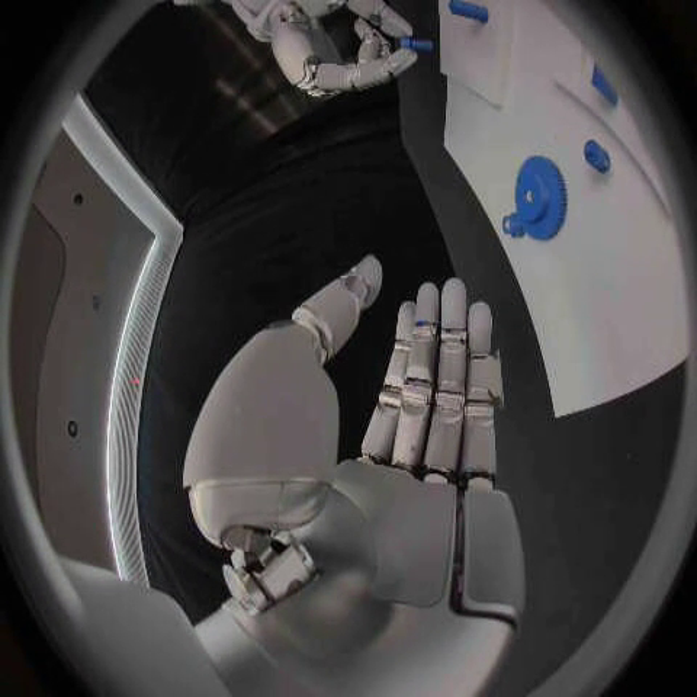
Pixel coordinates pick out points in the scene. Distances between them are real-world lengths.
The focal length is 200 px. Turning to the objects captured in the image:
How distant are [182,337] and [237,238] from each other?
0.588m

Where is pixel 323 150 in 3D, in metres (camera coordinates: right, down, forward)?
(-0.187, -1.031, 1.024)

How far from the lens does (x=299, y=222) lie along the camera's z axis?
2.954 feet

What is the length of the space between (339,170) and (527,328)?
1.136 meters

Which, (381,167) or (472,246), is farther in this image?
(381,167)

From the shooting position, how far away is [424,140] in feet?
1.163

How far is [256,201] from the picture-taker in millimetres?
1075

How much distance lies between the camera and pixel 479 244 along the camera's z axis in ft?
0.836

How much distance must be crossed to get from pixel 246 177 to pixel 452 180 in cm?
145.0

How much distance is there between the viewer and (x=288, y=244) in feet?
2.887

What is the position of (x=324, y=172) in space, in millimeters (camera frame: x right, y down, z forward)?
(-159, -825, 968)

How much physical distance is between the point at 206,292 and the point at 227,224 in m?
0.443

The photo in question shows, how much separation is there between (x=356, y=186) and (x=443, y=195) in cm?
67.1

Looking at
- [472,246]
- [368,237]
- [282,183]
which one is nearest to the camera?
[472,246]

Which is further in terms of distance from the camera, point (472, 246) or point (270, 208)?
point (270, 208)

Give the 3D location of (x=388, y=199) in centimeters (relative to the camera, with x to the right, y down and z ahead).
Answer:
(16.4, -54.0, 78.6)

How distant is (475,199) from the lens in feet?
0.745

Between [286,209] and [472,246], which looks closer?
[472,246]

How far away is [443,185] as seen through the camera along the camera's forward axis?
336mm

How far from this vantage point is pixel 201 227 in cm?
122.5

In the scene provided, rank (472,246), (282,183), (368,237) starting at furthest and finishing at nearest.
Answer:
(282,183) > (368,237) > (472,246)

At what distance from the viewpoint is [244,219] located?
1.054 metres

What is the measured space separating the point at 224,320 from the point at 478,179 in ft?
3.405
